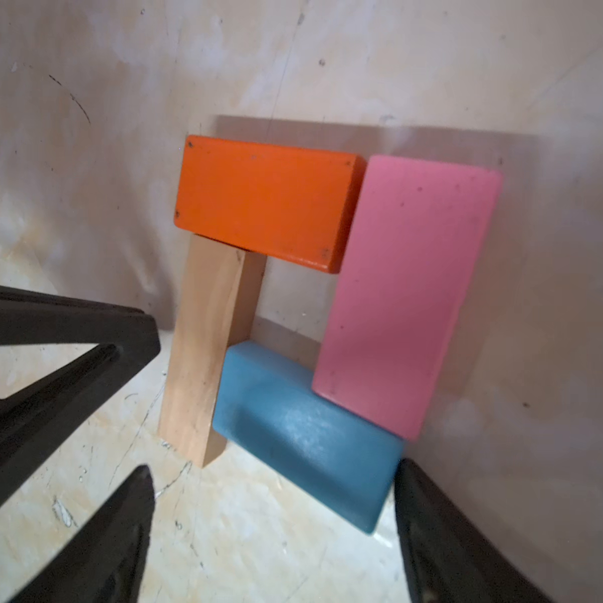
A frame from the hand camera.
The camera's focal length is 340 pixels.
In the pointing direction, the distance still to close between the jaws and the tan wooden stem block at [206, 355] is 34 mm.
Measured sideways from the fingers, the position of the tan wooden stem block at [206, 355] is 22 mm to the left.
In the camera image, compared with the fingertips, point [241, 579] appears lower.
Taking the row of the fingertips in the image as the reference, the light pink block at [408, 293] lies above it.
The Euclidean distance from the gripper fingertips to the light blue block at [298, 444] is 14 mm.
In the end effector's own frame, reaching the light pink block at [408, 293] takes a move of 32 mm to the right, 53 mm up and 9 mm forward.
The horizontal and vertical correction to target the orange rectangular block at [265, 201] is 2 mm to the left and 67 mm up.
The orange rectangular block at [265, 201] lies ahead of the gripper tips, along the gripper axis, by 36 mm.
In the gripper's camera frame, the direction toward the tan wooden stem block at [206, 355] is up.
